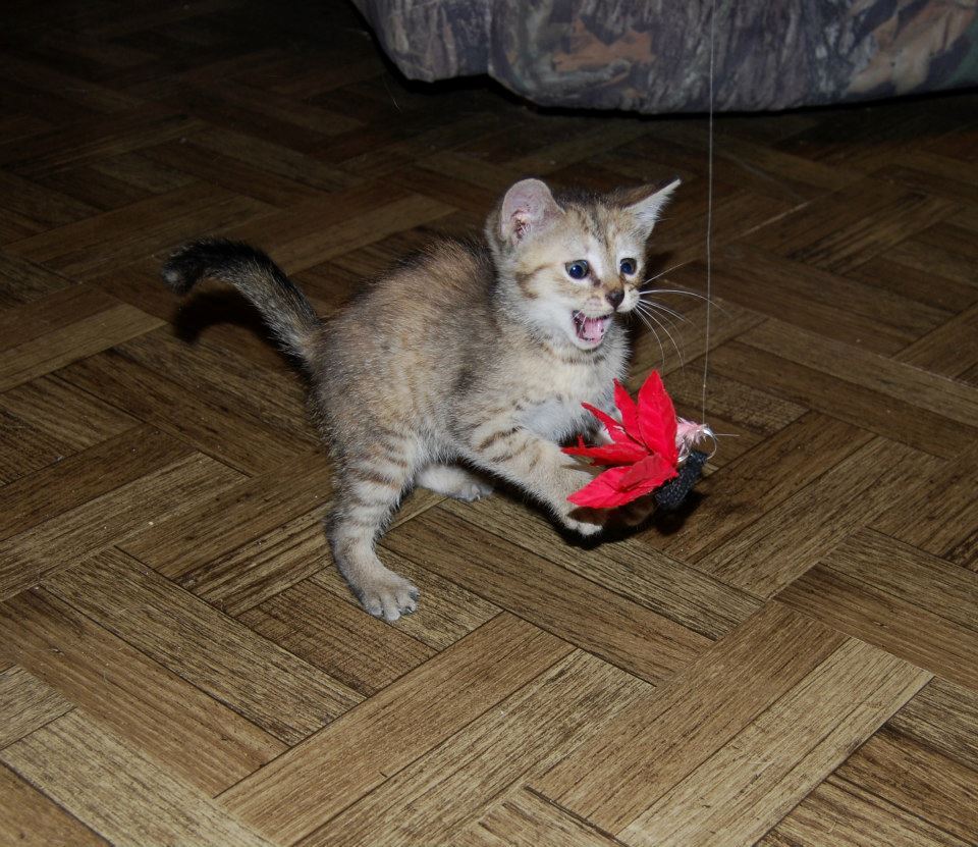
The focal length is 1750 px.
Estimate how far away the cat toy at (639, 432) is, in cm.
71.9
